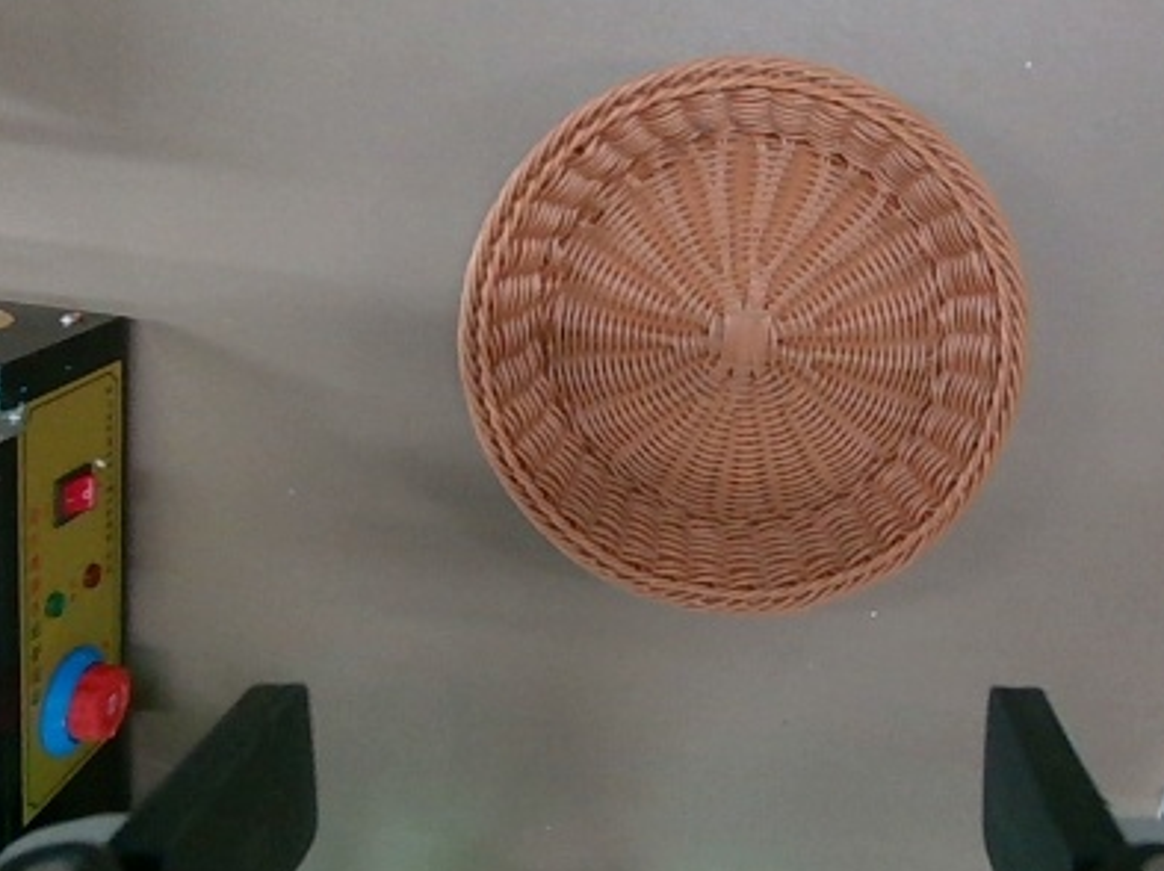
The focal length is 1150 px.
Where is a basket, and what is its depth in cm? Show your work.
Position in the image: (745, 299)
Endpoints: (462, 333), (1023, 333)
Apparent span = 1023 - 462 = 561 px
Physical span ~ 28.7 cm
Distance = focal length * physical span / apparent span = 1150 * 28.7 / 561 = 58.8 cm
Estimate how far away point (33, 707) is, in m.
0.58
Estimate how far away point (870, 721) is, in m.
0.70
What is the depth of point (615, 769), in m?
0.70
